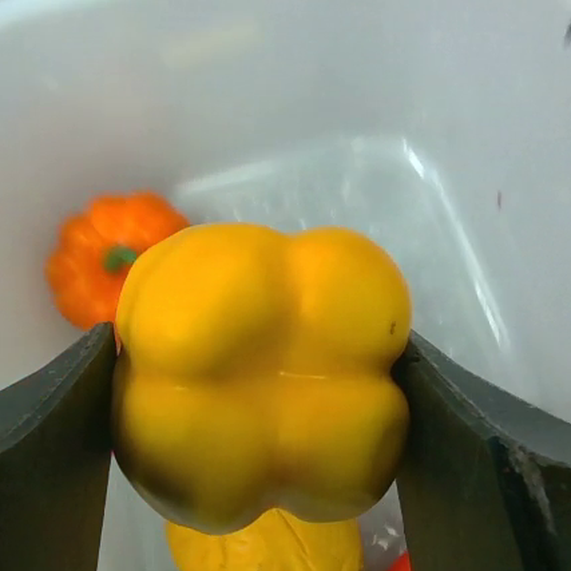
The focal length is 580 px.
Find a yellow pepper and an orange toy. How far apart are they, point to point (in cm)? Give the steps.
Yellow pepper: at (262, 314), depth ≈ 9.9 cm
Orange toy: at (125, 223), depth ≈ 28.4 cm
Gap in the image plane ≈ 7.4 cm
Depth gap = 28.4 − 9.9 = 18.5 cm
Total distance = √(gap in the image plane² + depth gap²) = √(7.4² + 18.5²) = 19.9 cm
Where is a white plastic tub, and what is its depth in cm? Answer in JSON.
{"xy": [443, 96], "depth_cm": 28.2}
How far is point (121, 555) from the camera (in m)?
0.293
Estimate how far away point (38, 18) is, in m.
0.228
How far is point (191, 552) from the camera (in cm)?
23.9
